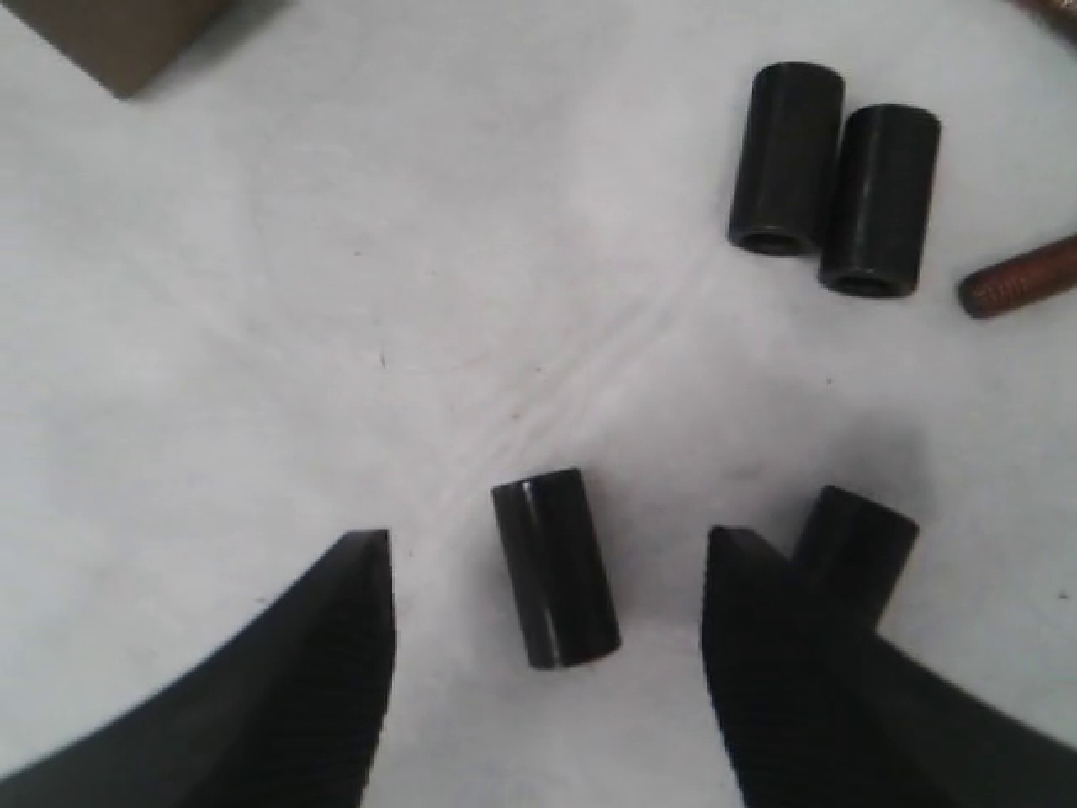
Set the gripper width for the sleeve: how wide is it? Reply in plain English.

roughly 0.7 inches

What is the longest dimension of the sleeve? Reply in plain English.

It measures roughly 1.3 inches.

